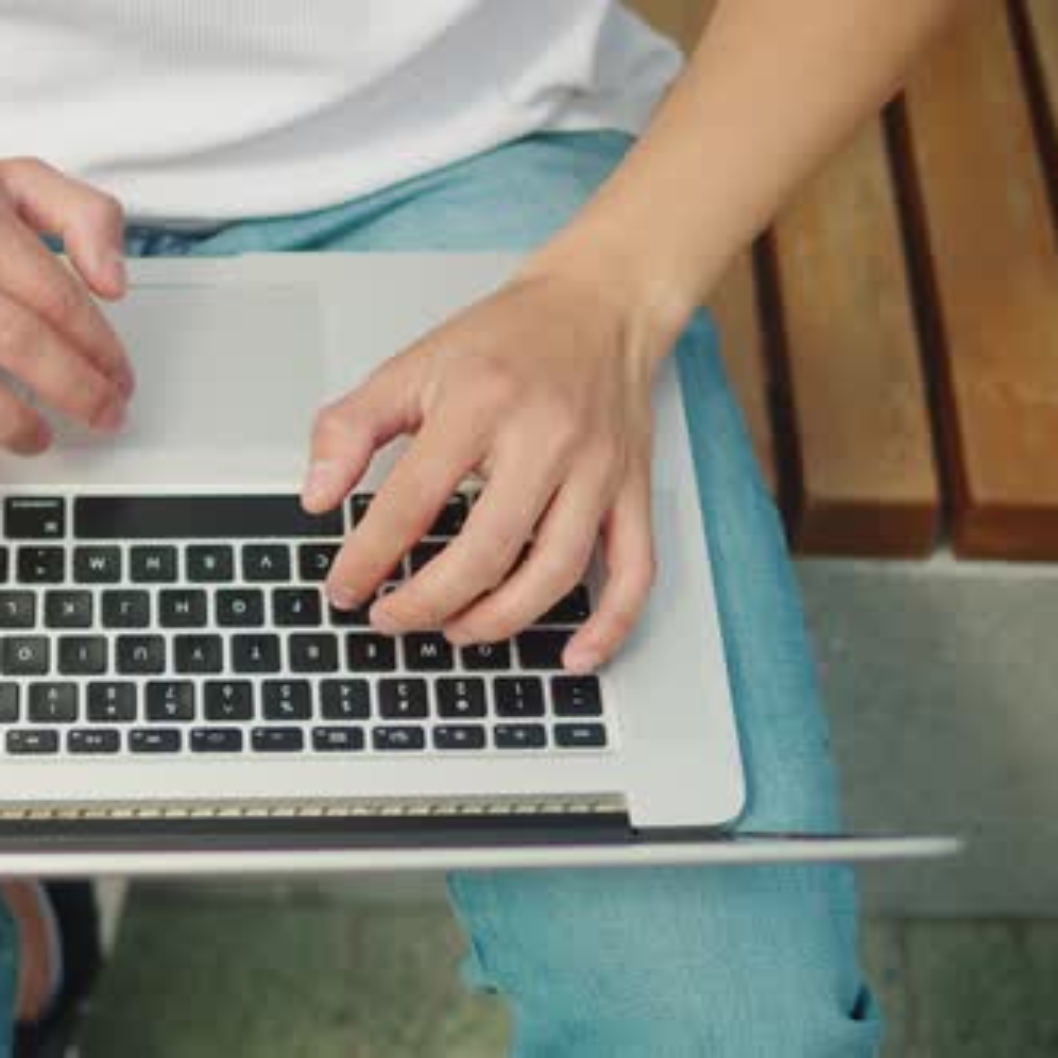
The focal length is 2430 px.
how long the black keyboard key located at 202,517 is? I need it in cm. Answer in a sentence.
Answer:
I'd guess 8.5 centimetres.
